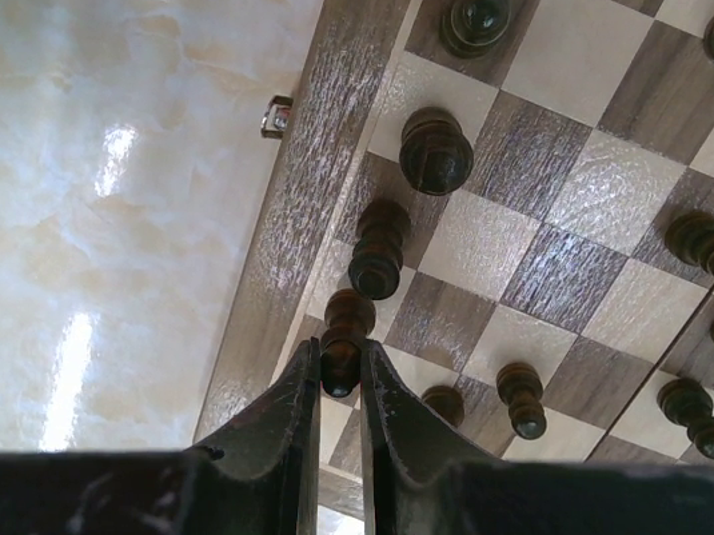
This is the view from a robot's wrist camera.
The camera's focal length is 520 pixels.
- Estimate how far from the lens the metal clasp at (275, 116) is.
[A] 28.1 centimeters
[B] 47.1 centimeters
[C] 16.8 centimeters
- C
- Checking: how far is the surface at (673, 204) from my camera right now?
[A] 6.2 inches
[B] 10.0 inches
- A
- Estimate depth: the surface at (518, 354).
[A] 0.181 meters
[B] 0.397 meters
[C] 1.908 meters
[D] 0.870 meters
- A
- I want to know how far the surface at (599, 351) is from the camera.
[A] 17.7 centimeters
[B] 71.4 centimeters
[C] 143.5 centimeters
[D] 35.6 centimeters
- A
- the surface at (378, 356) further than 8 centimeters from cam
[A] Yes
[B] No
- A
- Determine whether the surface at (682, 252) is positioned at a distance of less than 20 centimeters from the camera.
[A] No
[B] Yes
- B
